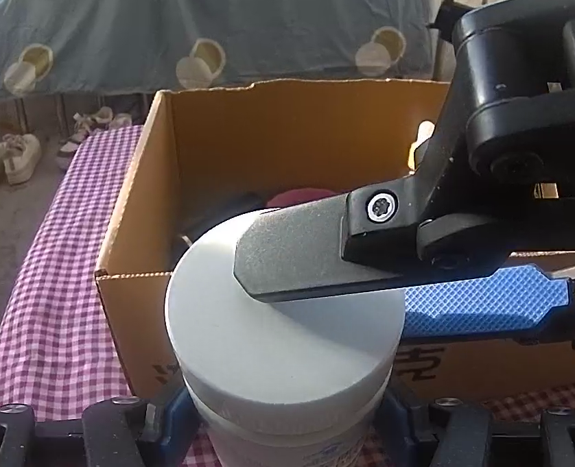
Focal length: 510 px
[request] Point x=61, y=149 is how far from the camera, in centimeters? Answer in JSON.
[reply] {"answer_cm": 141.7}
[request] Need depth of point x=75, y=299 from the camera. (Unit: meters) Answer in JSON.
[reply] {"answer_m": 0.331}
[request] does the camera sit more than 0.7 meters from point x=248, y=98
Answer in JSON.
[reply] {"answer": false}
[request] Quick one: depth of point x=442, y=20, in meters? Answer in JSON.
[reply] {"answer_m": 1.143}
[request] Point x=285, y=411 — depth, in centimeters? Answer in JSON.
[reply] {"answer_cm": 8.9}
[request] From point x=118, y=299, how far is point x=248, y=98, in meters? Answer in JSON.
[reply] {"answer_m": 0.213}
